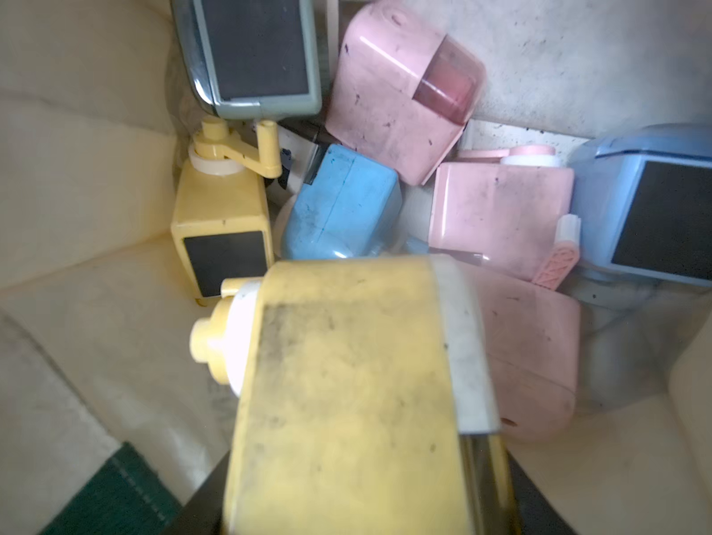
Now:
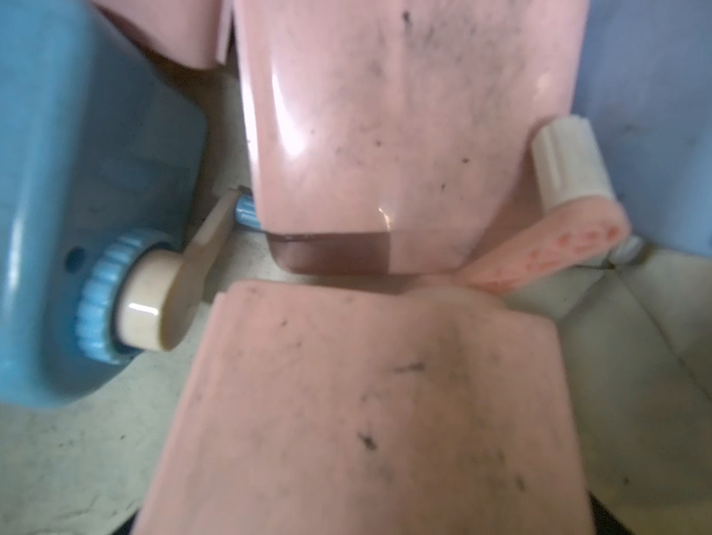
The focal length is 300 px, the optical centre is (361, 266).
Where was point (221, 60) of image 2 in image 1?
[432, 188]
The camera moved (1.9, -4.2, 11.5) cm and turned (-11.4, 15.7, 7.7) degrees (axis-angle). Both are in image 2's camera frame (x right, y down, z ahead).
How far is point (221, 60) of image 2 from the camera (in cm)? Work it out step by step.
Same point in image 1: (432, 188)
Lens distortion: small, but non-square pixels can throw off triangulation
Depth by eye ≈ 7.6 cm
